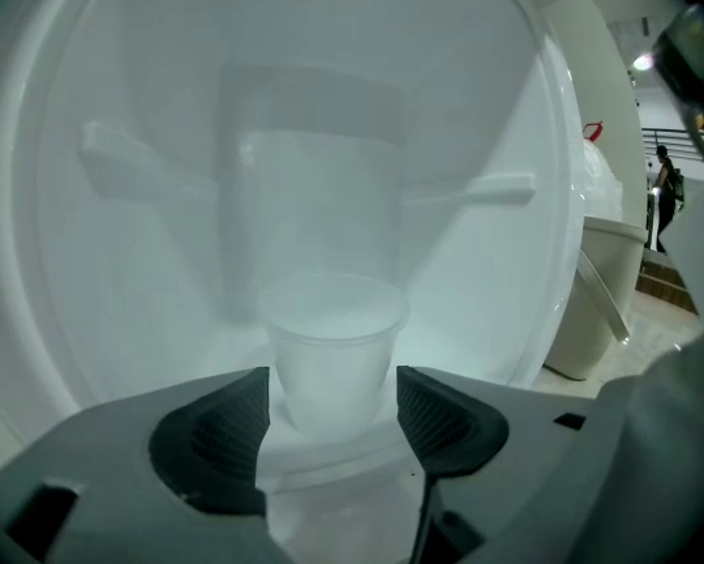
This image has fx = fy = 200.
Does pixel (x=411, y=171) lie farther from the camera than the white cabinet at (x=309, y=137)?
yes
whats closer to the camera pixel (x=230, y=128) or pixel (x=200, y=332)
pixel (x=230, y=128)
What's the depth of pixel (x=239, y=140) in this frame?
about 13.8 centimeters
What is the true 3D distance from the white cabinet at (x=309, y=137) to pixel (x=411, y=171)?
about 11.8 centimeters
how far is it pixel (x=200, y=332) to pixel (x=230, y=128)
about 20.3 centimeters
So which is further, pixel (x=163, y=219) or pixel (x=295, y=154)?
pixel (x=295, y=154)
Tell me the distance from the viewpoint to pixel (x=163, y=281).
about 13.6 centimeters
